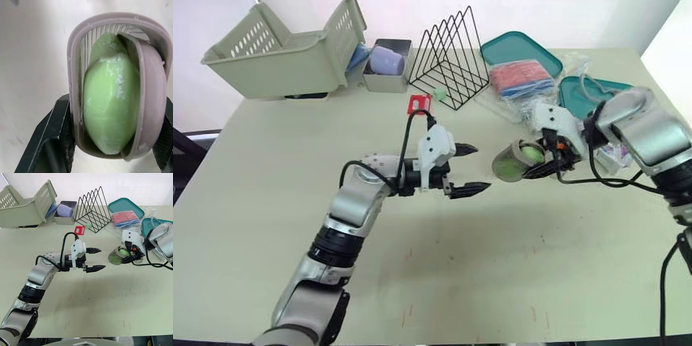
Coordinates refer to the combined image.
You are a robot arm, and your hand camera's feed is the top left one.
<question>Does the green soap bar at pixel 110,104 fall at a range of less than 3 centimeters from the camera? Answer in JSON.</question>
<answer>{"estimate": false}</answer>
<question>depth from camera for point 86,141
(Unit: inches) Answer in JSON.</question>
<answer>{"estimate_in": 2.8}</answer>
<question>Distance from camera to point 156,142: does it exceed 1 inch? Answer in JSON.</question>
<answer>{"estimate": true}</answer>
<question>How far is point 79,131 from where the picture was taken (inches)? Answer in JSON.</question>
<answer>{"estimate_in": 2.7}</answer>
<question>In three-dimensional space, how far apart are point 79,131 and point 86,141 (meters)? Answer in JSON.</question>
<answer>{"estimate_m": 0.008}</answer>
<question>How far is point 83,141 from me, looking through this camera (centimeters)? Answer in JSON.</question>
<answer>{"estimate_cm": 7.1}</answer>
